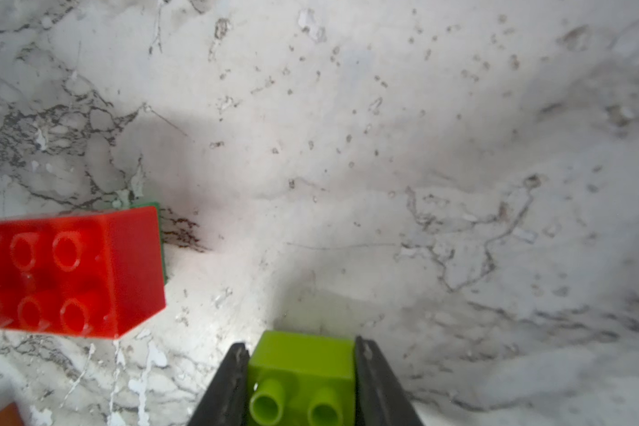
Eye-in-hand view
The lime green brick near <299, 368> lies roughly 1.8cm from the fingertips.
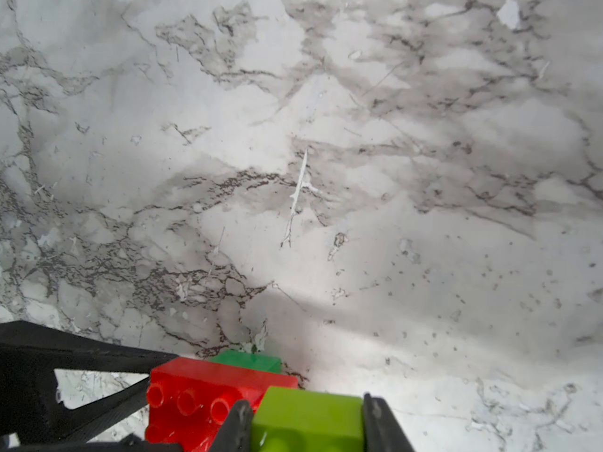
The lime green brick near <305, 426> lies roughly 2.0cm from the fingertips.
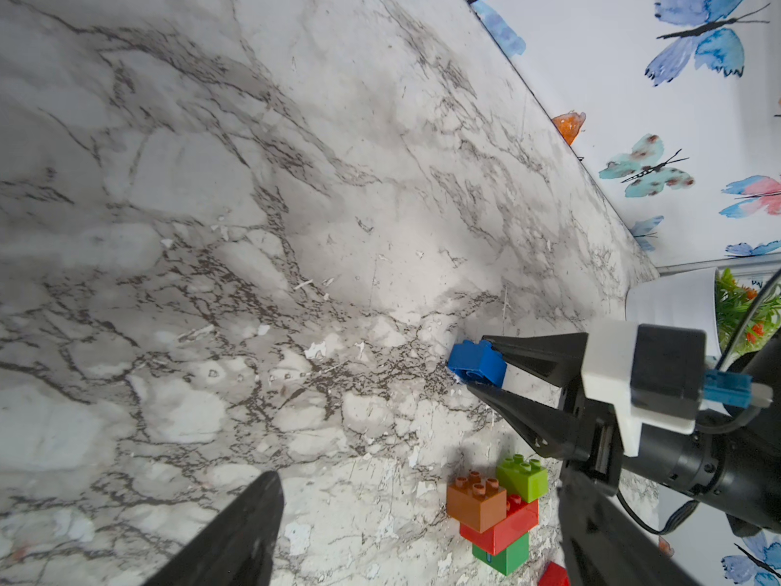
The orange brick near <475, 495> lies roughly 16.5cm from the fingertips.
